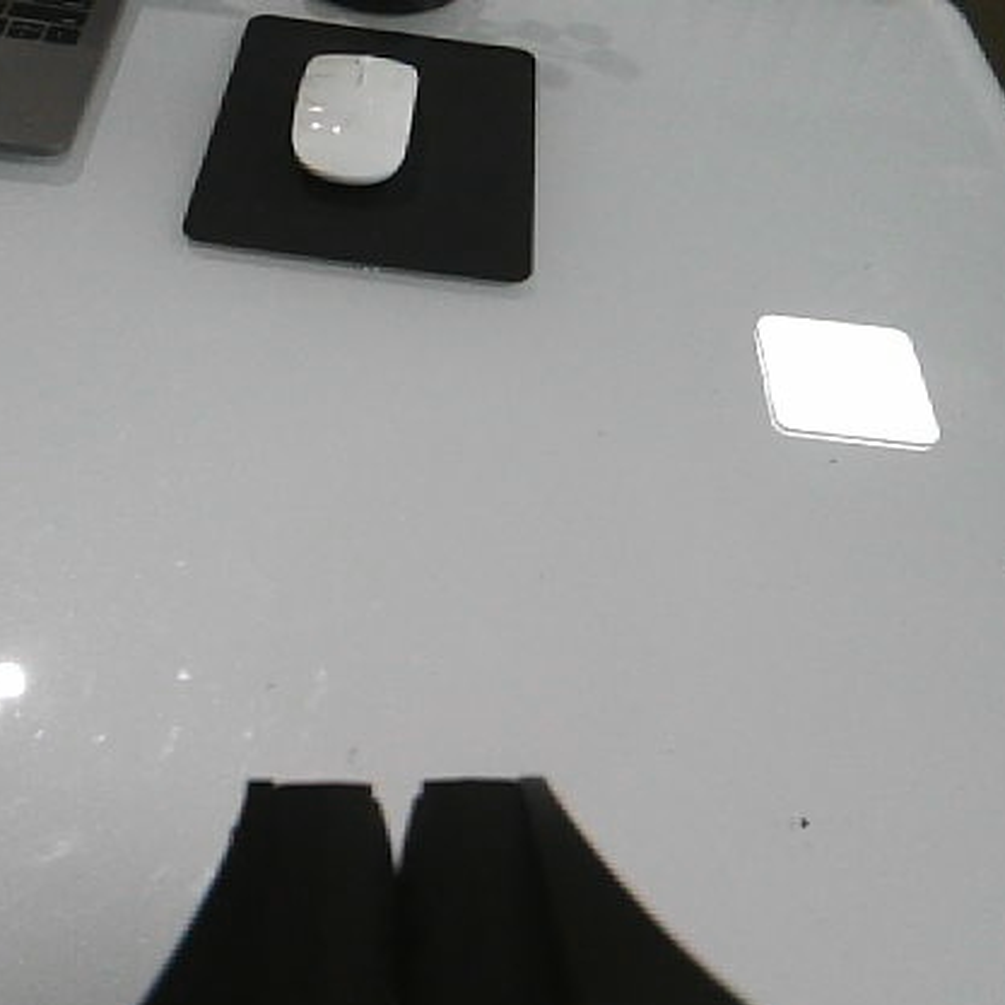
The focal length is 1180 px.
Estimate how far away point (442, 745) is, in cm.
39.6
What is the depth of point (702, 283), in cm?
56.2
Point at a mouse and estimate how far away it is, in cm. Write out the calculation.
Position in the image: (355, 116)
Edge pixels: (296, 110), (410, 129)
Size in the image = sqrt((410 - 296)**2 + (129 - 110)**2) = 116 px
Actual size ~ 5.7 cm
Distance from the camera = focal length * actual size / size in the image = 1180 * 5.7 / 116 = 58.0 cm
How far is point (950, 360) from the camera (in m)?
0.54
